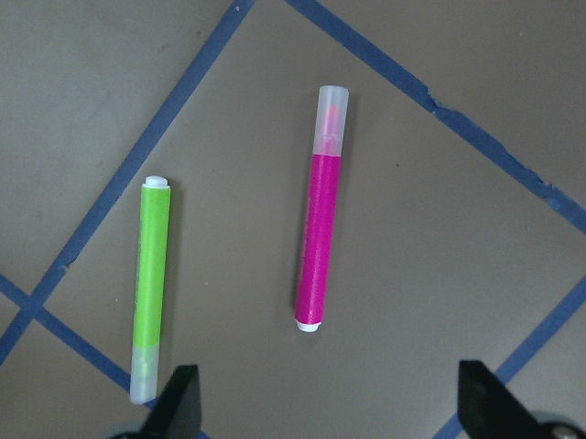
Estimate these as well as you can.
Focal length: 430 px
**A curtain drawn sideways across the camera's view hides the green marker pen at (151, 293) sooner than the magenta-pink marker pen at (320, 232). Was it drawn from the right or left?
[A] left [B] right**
A

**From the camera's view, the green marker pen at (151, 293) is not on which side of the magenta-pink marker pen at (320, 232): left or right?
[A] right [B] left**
A

